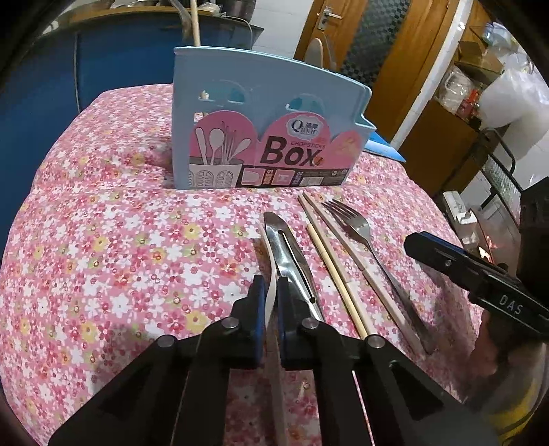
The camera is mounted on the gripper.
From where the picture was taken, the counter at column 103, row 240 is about 11.1 cm away.
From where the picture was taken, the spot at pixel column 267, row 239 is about 14.7 cm away.
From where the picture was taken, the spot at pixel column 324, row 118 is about 14.6 cm away.
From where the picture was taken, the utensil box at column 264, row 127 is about 14.0 cm away.
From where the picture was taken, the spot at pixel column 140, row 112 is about 22.5 cm away.
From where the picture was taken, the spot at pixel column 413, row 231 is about 20.9 cm away.
